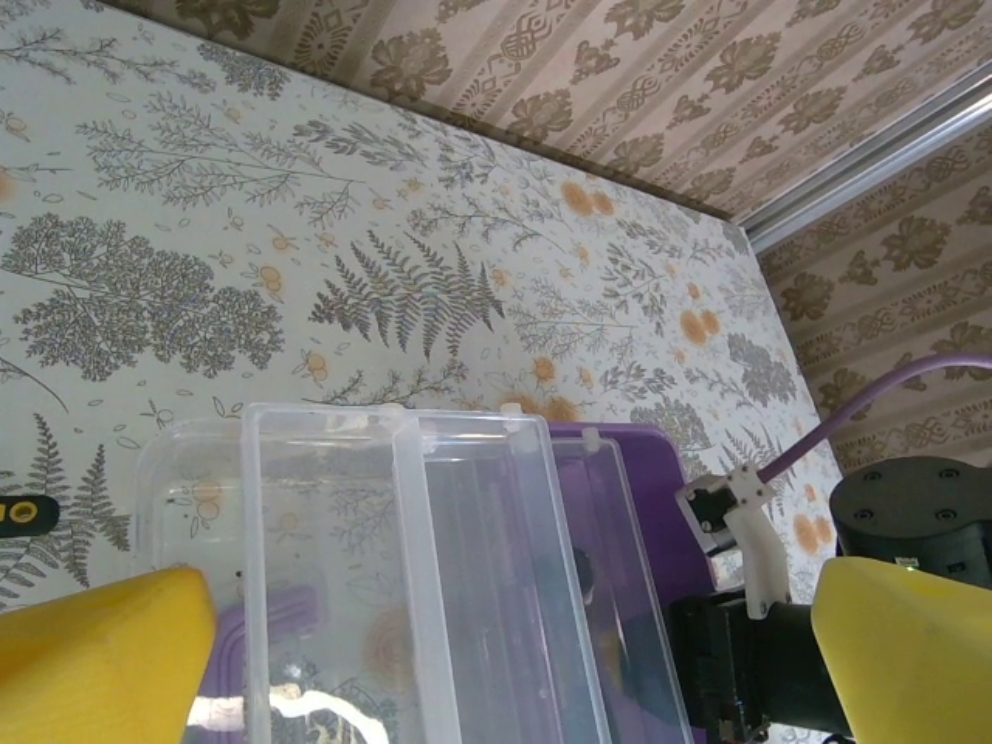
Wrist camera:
### Move the end effector until it points at the lid seen at <645, 712> — how far in each direction, sideways and vertical?
a: 0.069 metres right, then 0.210 metres up
b: 0.069 metres right, then 0.210 metres down
c: 0.069 metres left, then 0.210 metres up
d: 0.069 metres left, then 0.210 metres down
b

### How far ahead of the fingertips, in the direction they point, is the lid seen at <645, 712>?
a: 0.069 metres
b: 0.226 metres
c: 0.125 metres
c

